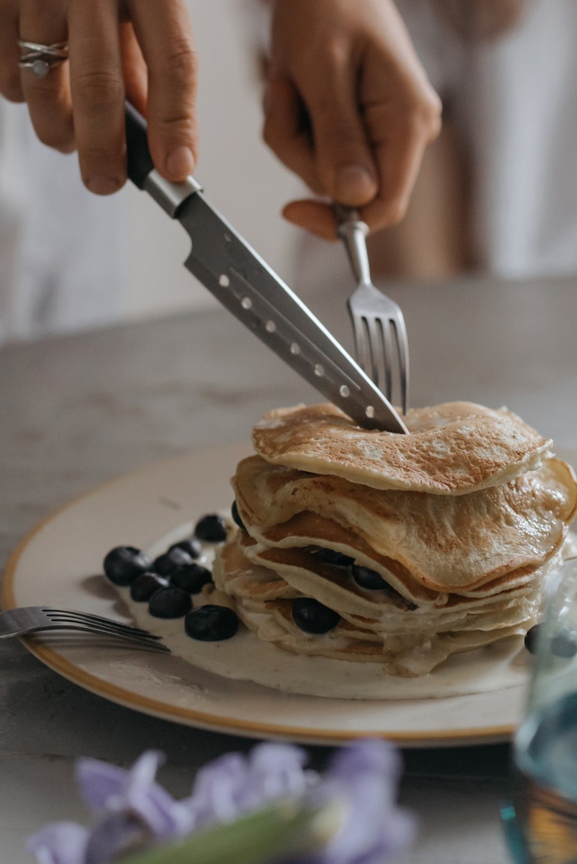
**Question:** I'm curious how wide the knife at (258, 291) is. Report lengths in inches.
**Answer:** about 0.7 inches

**Question:** please estimate depth for the fork at (372, 314)
Report lengths in inches.
**Answer:** about 21.7 inches

**Question:** In the real world, how long is the top pancake at (406, 459), in inches?
**Answer:** about 3.5 inches

**Question:** How long would the blueberry at (211, 623) be if I held it up to a ruler, in inches?
**Answer:** about 0.6 inches

